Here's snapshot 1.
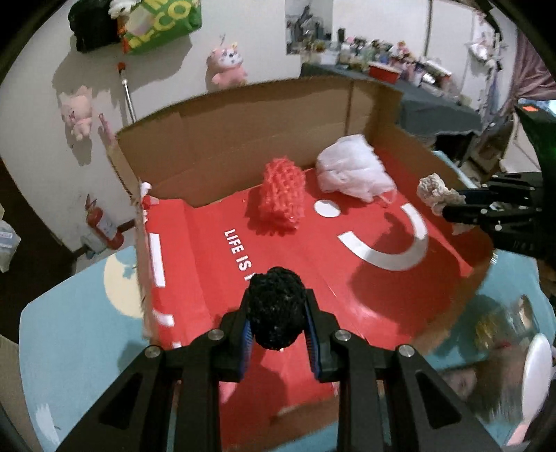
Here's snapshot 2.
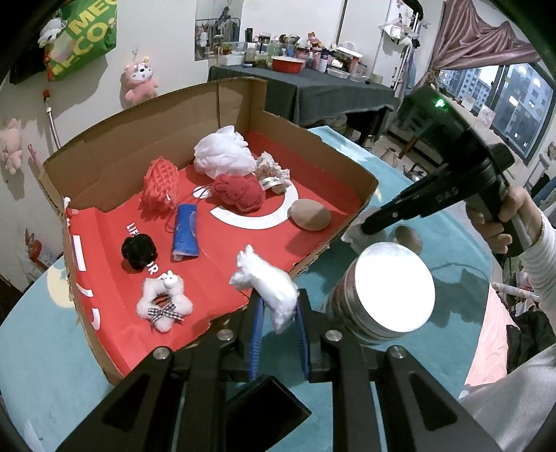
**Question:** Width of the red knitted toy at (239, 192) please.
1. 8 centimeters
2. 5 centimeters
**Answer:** 2

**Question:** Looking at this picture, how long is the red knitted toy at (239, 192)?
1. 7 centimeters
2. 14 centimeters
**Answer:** 1

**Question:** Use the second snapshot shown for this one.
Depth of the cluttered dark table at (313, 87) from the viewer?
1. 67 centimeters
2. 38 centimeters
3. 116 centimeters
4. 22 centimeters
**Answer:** 1

